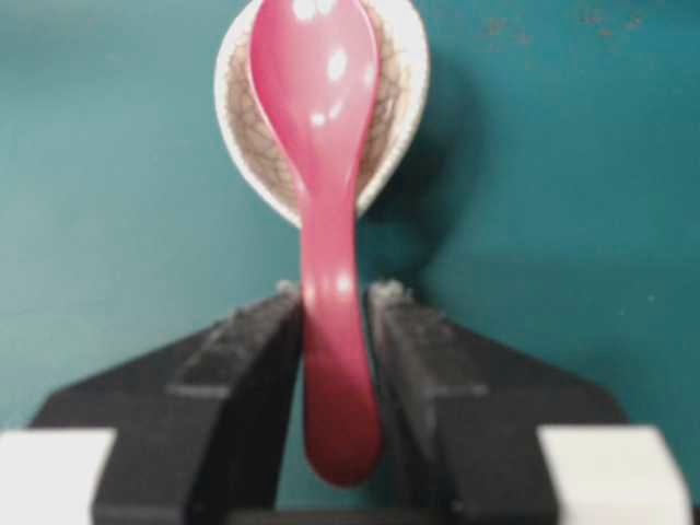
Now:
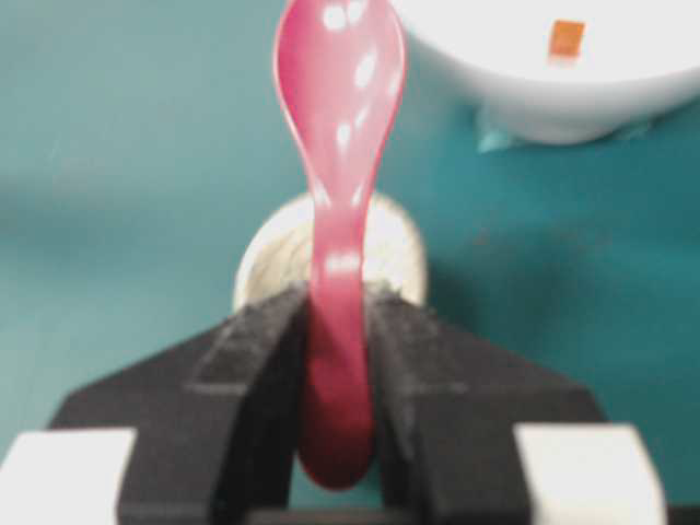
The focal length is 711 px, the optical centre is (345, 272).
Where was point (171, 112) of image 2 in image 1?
out of view
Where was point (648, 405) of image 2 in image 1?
[685, 195]
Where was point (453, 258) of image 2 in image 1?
[467, 51]
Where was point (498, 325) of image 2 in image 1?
[517, 119]
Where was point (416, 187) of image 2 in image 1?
out of view
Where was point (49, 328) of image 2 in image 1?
[28, 147]
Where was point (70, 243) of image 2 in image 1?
[46, 58]
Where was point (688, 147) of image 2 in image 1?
out of view
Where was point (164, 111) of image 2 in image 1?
out of view
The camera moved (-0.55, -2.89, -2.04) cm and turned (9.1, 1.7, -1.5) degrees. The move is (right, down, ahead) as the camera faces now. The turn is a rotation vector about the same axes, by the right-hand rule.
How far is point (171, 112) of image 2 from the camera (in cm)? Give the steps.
In image 1: out of view, so can't triangulate
Estimated depth ≈ 33.7 cm
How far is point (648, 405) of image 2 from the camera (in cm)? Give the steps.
In image 1: (685, 195)
Lens distortion: small
Without the rotation = (685, 195) rotated by (-9.1, -1.7, 1.5) degrees = (659, 317)
Shift in y = 317 - 405 = -88 px
Pixels from centre = 317 - 272 = 45 px
Depth = (focal length · move down - pixels from centre · move ahead) / shift = (711 · (-2.89) - 45 · (-2.04)) / (-88) = (-2054.79 - (-91.8)) / (-88) = -1962.99 / (-88) = 22.3 cm
